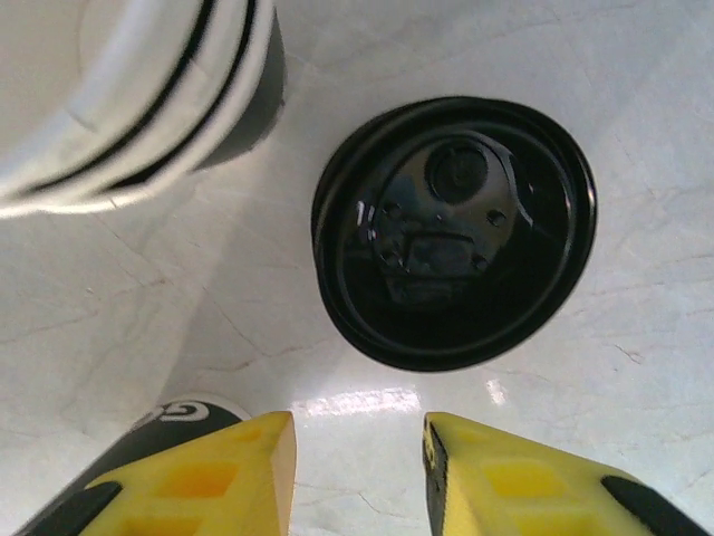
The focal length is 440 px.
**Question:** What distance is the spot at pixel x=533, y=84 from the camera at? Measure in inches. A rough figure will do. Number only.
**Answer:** 7

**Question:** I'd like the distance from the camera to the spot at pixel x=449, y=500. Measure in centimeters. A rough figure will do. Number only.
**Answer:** 7

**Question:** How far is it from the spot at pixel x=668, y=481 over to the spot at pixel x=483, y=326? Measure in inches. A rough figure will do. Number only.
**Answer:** 6

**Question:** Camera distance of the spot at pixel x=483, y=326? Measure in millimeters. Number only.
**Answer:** 157

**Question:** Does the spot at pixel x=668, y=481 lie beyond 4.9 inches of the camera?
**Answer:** Yes.

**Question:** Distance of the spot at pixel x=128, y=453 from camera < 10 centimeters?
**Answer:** No.

